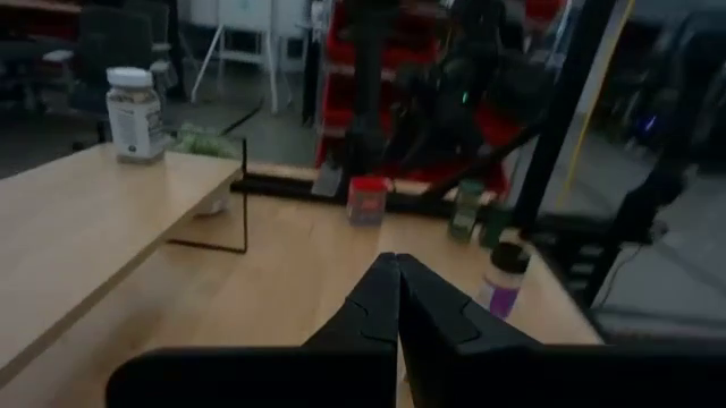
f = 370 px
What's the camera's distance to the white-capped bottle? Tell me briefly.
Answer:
Somewhere near 41.4 cm.
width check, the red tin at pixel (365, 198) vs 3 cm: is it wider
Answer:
Yes
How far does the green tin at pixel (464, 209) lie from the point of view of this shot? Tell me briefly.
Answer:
Its depth is about 65.8 cm.
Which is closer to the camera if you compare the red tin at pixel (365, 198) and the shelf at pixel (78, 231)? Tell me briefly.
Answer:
The shelf is nearer the lens.
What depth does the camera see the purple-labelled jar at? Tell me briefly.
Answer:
It's about 44.5 cm away.
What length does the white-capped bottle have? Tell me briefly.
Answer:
Approximately 11.2 cm.
